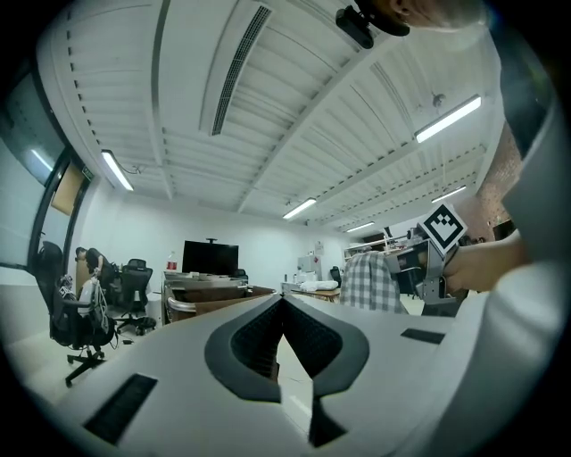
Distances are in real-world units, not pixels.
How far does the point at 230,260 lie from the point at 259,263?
899 millimetres

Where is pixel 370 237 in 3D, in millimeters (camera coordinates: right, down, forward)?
(4053, 558, 5569)

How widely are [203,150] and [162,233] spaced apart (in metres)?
2.169

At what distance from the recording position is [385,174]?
2.471 metres

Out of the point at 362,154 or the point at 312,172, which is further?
the point at 312,172

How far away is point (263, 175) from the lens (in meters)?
2.320

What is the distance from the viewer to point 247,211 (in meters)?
3.836

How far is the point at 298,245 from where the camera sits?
4503 millimetres

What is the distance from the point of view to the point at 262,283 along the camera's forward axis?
3.500m

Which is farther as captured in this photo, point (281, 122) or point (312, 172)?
point (312, 172)

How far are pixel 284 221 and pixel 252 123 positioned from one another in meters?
3.242

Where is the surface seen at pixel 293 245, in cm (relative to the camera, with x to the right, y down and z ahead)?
(36.5, 66.5, 440.4)

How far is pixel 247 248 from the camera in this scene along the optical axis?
11.707ft

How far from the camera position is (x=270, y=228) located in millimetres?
4138

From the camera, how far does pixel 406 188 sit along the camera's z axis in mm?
2779

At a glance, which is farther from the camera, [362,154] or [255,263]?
[255,263]

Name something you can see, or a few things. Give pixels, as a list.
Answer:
- cloth (369, 285)

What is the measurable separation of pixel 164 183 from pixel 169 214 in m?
0.890
